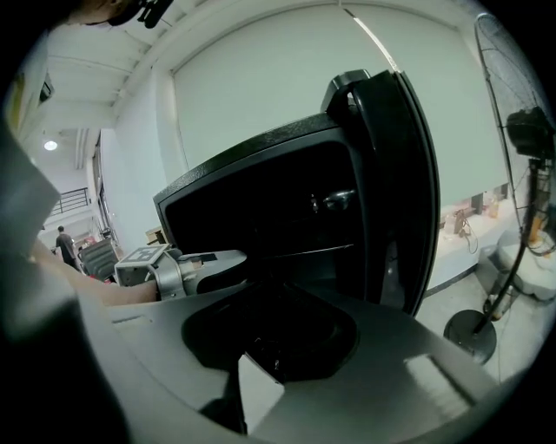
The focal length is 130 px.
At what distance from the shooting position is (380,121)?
0.212 feet

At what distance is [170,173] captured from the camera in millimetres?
782

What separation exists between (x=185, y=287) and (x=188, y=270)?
0.080ft

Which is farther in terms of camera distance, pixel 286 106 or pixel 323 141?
pixel 286 106

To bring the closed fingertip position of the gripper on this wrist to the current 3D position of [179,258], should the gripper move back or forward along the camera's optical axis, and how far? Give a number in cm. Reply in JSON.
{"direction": "forward", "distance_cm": 4.6}

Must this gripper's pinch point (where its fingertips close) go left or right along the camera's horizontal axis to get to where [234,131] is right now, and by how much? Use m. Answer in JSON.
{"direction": "left", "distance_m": 0.260}

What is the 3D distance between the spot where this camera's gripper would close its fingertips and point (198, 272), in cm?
10.6

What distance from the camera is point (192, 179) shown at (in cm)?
16.4

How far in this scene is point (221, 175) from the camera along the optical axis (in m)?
0.15

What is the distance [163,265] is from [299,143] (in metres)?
0.20

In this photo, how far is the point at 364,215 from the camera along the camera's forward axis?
0.401ft

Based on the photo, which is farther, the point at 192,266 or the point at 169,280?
the point at 192,266

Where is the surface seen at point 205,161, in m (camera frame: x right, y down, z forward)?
(-0.094, -0.076, 0.151)

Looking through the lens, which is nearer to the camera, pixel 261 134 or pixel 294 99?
pixel 261 134

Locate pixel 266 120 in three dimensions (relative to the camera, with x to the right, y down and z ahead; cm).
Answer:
(-6.5, -56.9, 65.1)

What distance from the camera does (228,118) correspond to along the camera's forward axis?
0.69 m

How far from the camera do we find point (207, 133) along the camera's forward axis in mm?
762

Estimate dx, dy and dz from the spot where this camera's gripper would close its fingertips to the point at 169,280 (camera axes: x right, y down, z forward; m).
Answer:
(-0.112, 0.014, 0.007)

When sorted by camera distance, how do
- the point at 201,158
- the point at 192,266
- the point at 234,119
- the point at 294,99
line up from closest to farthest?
the point at 192,266 → the point at 294,99 → the point at 234,119 → the point at 201,158

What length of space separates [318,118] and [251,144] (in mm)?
75

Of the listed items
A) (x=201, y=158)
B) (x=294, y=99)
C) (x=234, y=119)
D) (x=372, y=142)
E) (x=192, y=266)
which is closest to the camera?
(x=372, y=142)

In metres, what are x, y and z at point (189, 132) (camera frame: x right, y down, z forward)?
(-0.682, -0.680, 0.796)

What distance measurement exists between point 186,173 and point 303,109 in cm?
73.0

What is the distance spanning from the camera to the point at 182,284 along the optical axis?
119 millimetres

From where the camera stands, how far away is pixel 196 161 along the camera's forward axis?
2.787ft

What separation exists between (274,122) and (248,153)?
0.70 metres

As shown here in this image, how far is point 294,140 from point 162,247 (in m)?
0.22
